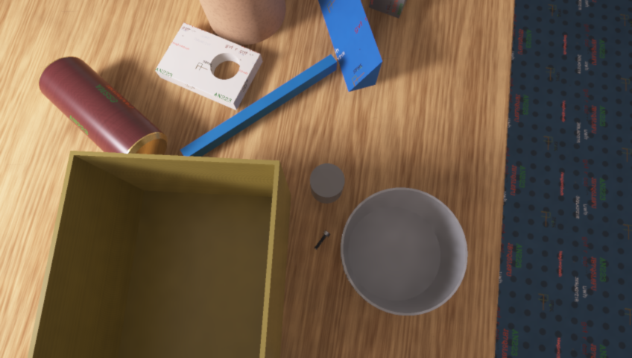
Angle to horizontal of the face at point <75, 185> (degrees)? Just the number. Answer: 90
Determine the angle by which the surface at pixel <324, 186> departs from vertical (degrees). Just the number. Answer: 90
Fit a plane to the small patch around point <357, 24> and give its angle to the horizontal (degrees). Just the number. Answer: 58
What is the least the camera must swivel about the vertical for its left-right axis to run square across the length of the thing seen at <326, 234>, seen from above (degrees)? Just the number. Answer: 38
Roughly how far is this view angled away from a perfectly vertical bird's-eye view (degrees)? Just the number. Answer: 14
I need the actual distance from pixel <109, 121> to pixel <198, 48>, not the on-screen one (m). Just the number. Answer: 0.13
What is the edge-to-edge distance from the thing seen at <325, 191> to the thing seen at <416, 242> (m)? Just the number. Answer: 0.02
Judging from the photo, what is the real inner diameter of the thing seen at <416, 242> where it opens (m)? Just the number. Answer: 0.11
